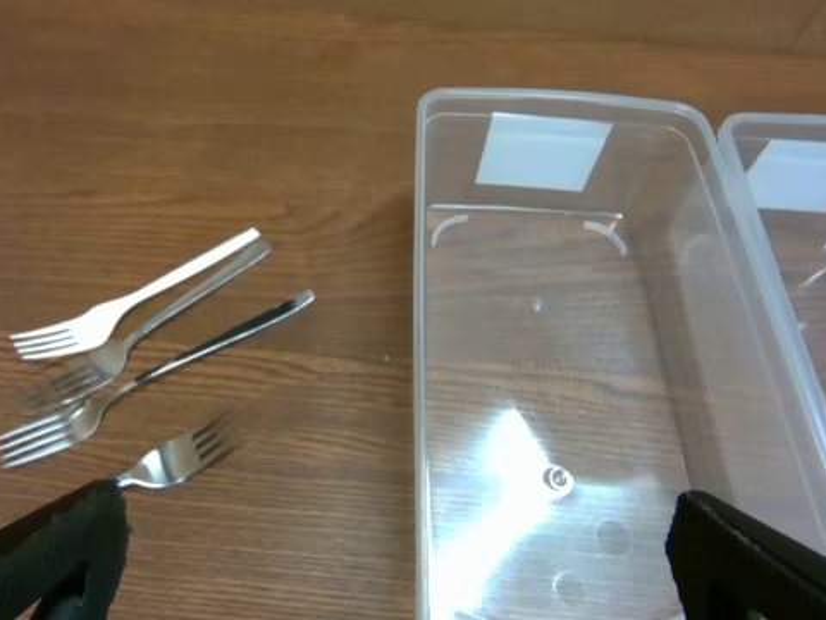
Query: The white plastic fork at pixel 80,334 is fixed in place; which horizontal direction should the metal handle at pixel 279,312 be shifted to reach it?
Result: left
Query: As seen in the picture, which way should the gripper move horizontally to close the gap between itself and the metal fork at pixel 57,431?
Result: left
Query: Picture-wise, is the metal handle at pixel 279,312 up or down from the metal fork at pixel 57,431?
Result: up
Query: Relative to the white plastic fork at pixel 80,334, is the metal fork at pixel 57,431 up or down in the image?
Result: down
